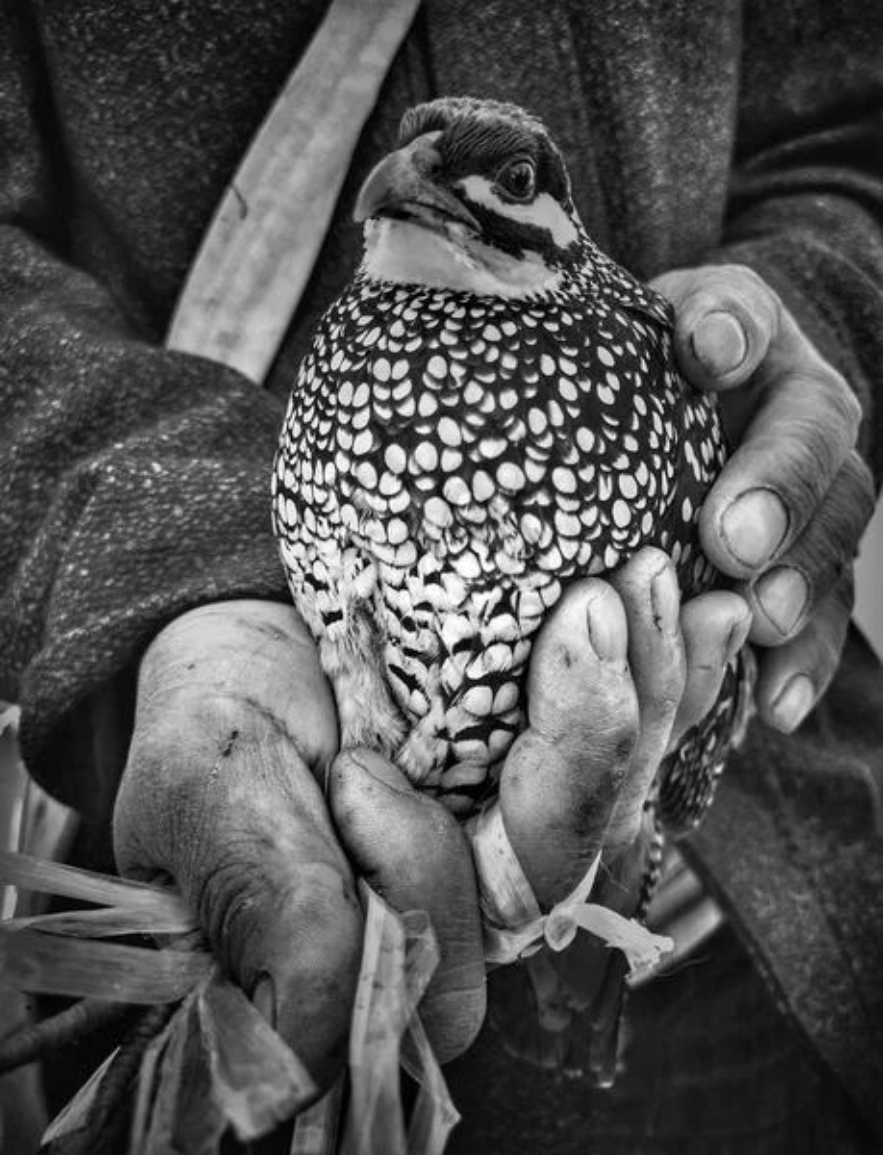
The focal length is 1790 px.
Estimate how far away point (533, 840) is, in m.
0.35
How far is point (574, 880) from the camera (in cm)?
36.2
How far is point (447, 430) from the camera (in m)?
0.35
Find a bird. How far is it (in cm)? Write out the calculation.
Pixel: (495, 497)
Endpoints: (456, 97), (556, 1067)
Size in pixels = sqrt((556 - 456)**2 + (1067 - 97)**2) = 975 px
Actual size ~ 19.6 cm
Distance from the camera = focal length * actual size / size in pixels = 1790 * 19.6 / 975 = 36.0 cm
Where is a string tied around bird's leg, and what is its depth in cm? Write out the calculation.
Pixel: (528, 917)
Endpoints: (476, 869), (655, 967)
Size in pixels = sqrt((655 - 476)**2 + (967 - 869)**2) = 204 px
Actual size ~ 4.2 cm
Distance from the camera = focal length * actual size / size in pixels = 1790 * 4.2 / 204 = 36.9 cm
